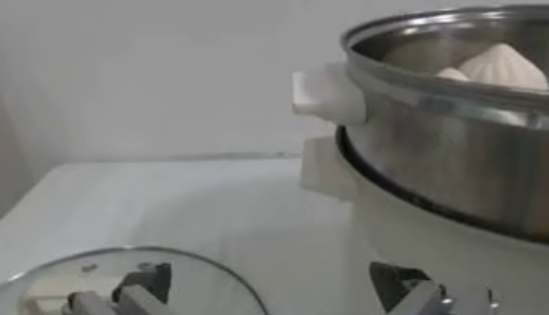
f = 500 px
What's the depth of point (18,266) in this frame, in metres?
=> approx. 0.488 m
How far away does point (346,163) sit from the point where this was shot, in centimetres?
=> approx. 34.0 cm
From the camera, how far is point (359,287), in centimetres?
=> approx. 44.7 cm
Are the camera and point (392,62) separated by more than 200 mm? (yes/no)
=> yes
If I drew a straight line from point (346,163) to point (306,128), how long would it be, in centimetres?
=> approx. 36.2 cm
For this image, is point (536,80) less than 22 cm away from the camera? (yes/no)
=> no
